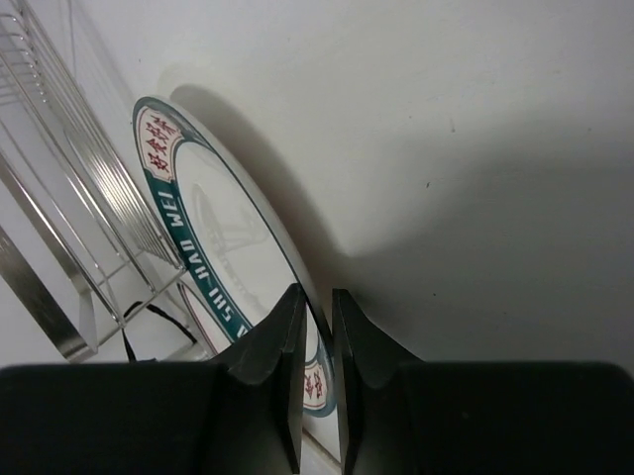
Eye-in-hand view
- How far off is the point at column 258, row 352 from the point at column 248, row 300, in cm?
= 15.5
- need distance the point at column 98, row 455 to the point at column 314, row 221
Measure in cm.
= 10.8
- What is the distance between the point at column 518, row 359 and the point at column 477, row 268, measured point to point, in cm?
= 2.6
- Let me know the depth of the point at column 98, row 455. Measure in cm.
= 2.9
